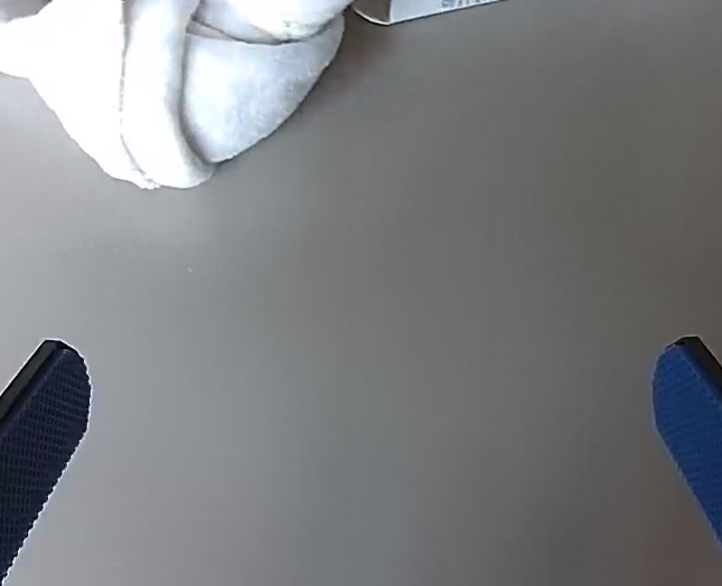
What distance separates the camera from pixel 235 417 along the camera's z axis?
0.172 metres

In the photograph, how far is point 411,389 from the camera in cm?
17.4

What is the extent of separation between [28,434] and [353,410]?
0.093 meters

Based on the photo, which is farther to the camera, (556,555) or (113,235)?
(113,235)

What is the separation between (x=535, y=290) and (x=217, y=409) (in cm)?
8.9

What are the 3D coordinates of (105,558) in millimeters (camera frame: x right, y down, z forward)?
(-64, 70, 159)

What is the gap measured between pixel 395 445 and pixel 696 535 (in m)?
0.083

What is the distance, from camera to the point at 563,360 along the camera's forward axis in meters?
0.176

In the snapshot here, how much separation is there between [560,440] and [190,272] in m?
0.106

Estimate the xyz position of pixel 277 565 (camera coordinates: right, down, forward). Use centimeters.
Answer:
(-2.0, 6.7, 16.0)

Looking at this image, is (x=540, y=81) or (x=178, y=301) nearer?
(x=178, y=301)

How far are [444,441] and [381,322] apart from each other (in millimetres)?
35

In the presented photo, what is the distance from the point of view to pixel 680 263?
0.603ft

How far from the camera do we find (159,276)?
0.184 m

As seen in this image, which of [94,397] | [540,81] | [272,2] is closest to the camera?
[272,2]

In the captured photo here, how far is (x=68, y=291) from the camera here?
18.3 centimetres

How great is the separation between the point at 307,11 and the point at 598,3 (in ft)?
0.388

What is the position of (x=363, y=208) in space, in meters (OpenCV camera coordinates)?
(0.001, -0.023, 0.190)

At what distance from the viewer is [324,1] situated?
15.0cm

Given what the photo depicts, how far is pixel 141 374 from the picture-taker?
0.575ft

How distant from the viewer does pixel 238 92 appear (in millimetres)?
167

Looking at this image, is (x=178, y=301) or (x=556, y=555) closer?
(x=556, y=555)

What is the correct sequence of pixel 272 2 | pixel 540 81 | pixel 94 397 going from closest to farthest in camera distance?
pixel 272 2, pixel 94 397, pixel 540 81
